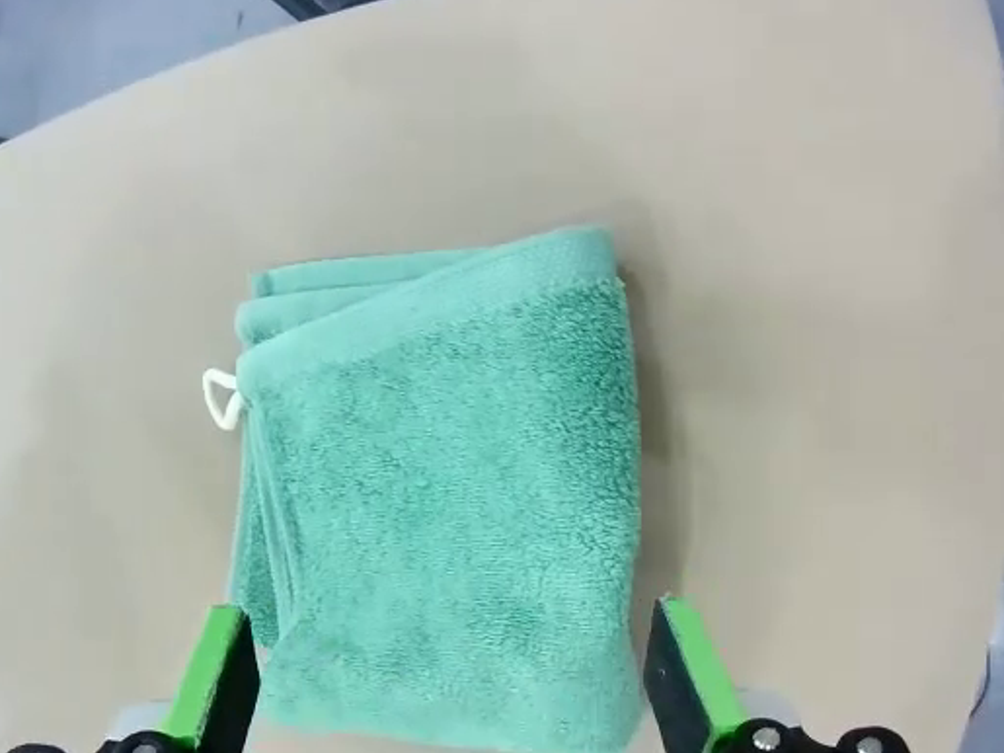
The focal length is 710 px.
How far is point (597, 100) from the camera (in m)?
0.247
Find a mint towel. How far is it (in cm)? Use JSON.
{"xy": [453, 519], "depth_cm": 25.2}
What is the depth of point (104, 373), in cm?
38.9
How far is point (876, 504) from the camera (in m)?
0.206
